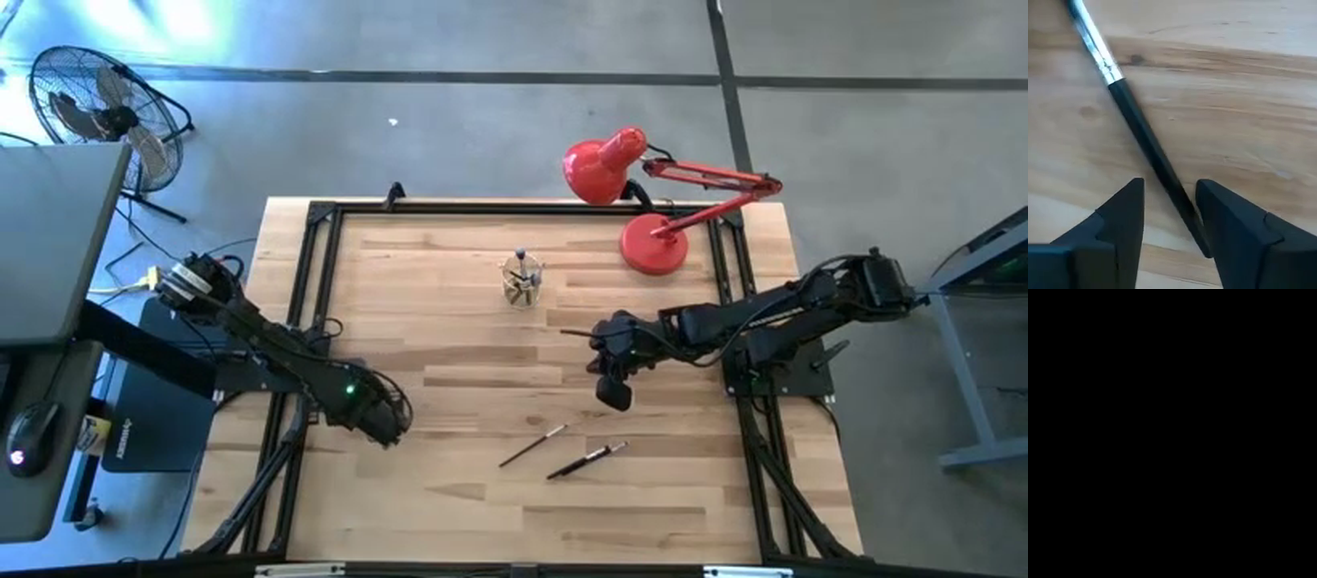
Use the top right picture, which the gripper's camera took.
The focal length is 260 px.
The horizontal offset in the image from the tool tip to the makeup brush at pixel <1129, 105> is 1.9 centimetres to the left.
